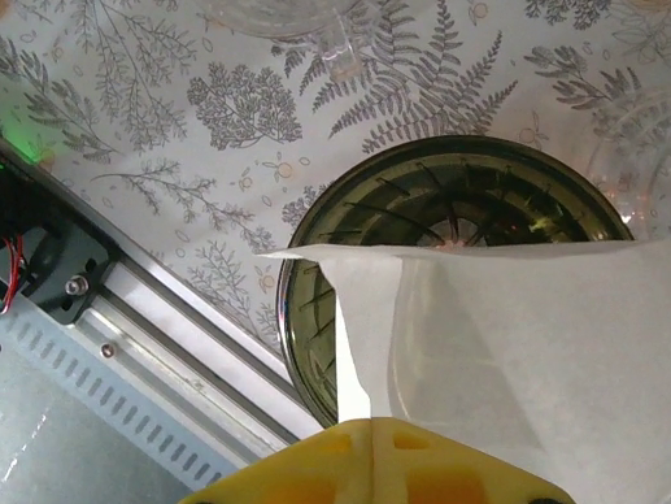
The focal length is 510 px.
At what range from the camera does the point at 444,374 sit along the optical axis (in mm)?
132

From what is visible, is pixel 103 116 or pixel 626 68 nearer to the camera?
pixel 626 68

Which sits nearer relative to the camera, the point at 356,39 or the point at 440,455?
the point at 440,455

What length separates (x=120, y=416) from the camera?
1.239 ft

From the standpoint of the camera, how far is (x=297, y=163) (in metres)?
0.31

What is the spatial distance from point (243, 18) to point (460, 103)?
0.14 meters

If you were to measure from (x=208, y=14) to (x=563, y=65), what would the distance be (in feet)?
0.68

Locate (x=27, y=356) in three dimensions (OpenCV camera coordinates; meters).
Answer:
(-0.226, 0.077, 0.384)

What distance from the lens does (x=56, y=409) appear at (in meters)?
0.39

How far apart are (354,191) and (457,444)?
82 millimetres

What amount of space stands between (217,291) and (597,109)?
25.6cm

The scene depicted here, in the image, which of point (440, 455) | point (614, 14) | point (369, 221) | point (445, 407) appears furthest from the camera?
point (614, 14)

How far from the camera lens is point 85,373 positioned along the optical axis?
14.82 inches

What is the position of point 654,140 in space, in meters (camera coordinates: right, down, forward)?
(0.176, -0.061, 0.267)

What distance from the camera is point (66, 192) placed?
1.149ft

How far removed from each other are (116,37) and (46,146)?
89 millimetres

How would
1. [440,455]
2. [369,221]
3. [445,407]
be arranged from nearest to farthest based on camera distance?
1. [440,455]
2. [445,407]
3. [369,221]

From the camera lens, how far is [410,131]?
294 mm

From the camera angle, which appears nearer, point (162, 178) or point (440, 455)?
point (440, 455)

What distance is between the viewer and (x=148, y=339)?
361mm

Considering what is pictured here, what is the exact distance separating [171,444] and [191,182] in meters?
0.19

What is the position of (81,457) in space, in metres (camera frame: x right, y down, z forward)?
(-0.192, 0.156, 0.393)

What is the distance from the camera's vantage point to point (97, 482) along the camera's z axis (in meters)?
0.40
